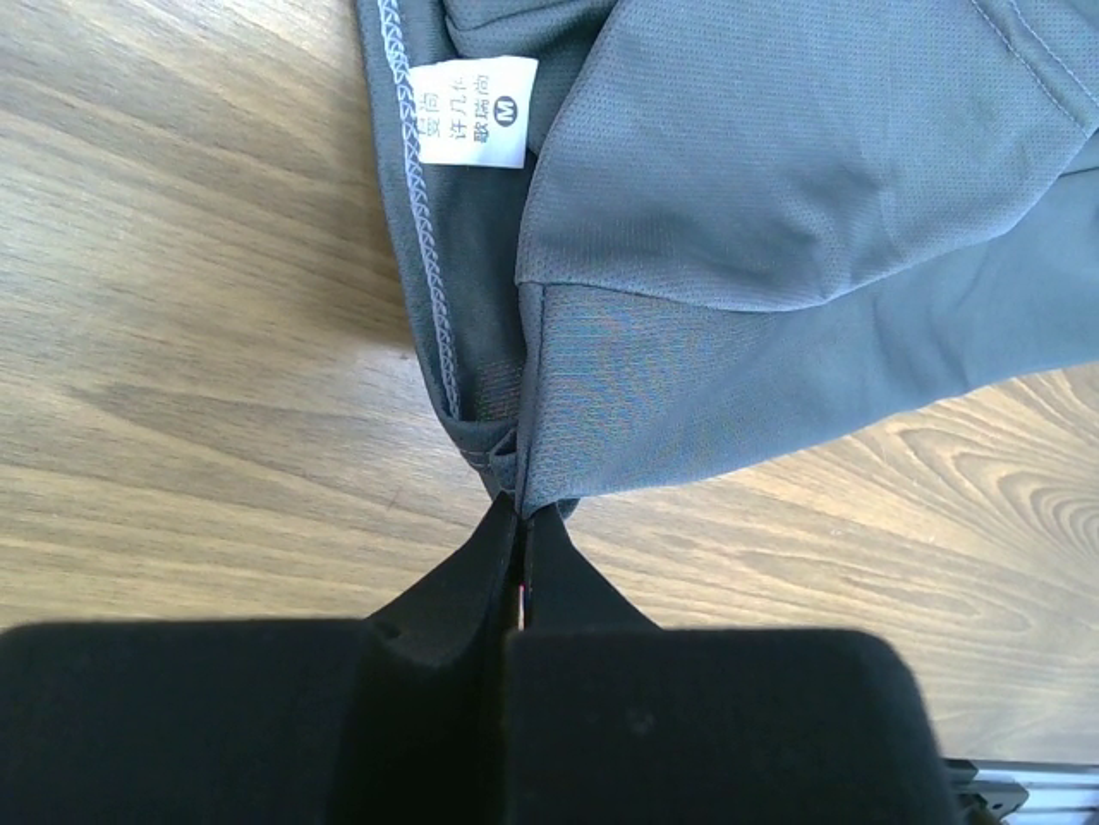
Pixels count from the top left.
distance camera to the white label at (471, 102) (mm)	162
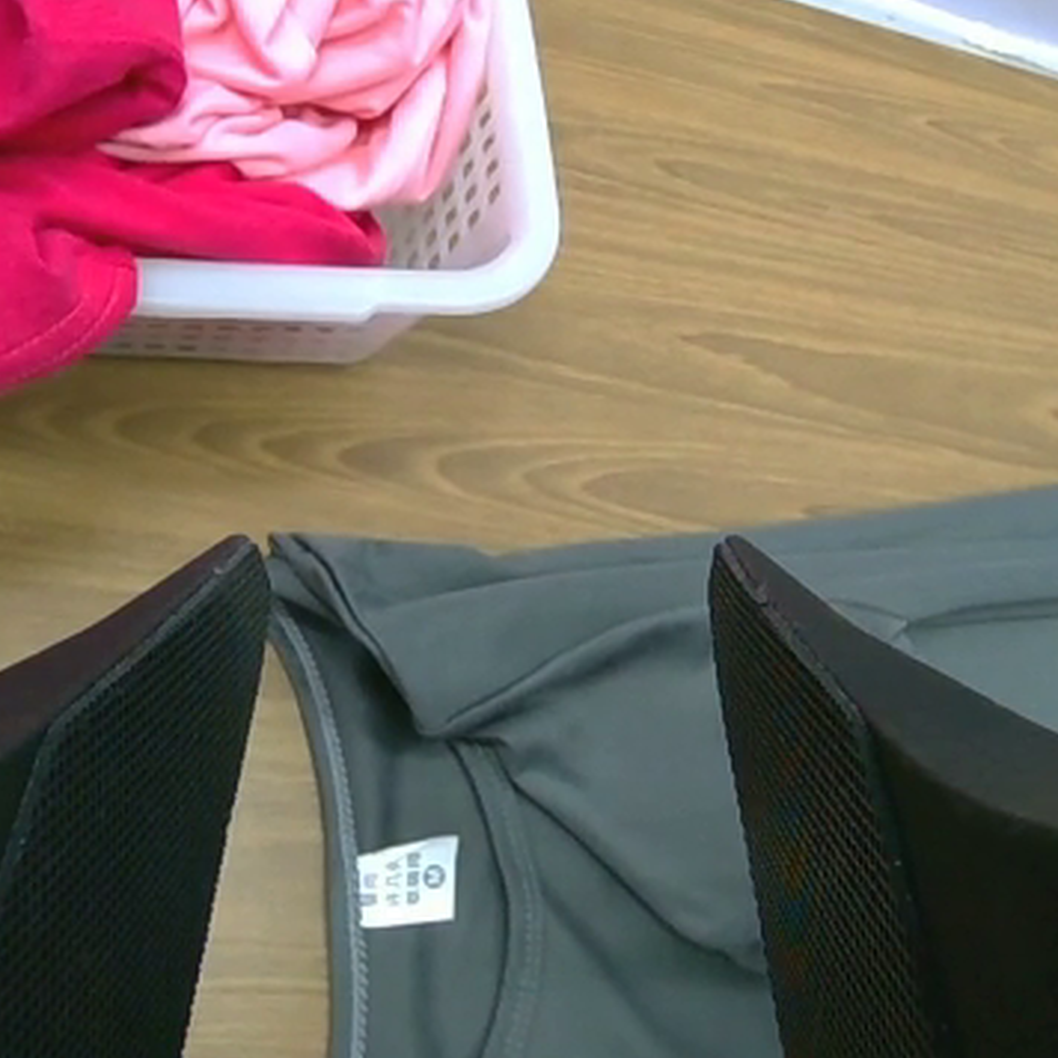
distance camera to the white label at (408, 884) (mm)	353
